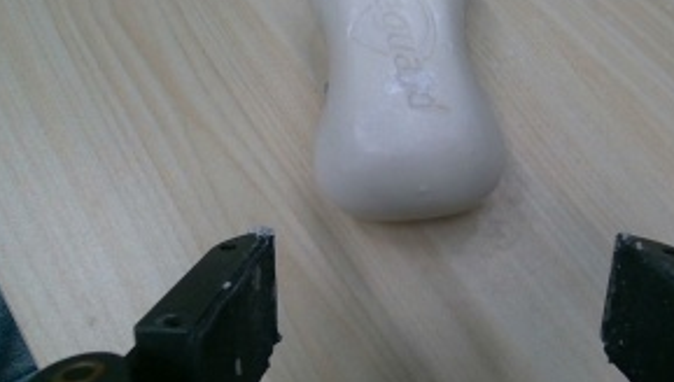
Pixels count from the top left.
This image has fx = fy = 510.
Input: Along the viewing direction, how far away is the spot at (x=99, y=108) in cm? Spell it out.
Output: seventeen centimetres
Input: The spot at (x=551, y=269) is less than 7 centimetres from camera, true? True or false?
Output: false
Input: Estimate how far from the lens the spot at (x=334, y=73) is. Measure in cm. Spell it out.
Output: fourteen centimetres
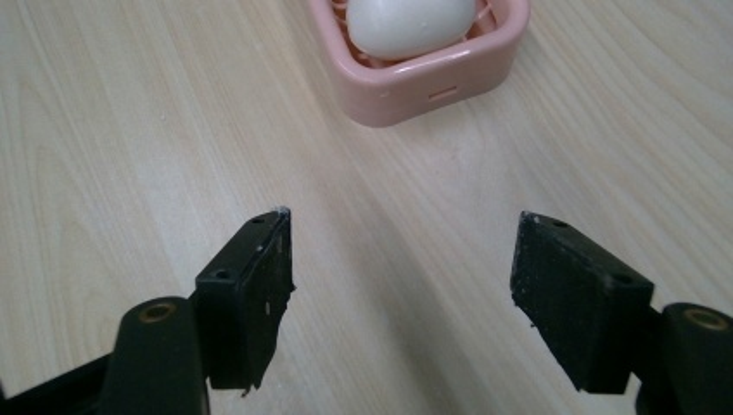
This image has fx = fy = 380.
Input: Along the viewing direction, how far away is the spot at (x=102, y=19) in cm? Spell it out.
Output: twenty centimetres
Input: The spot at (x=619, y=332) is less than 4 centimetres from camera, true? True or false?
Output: false
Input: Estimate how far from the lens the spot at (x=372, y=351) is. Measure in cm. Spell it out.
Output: fifteen centimetres
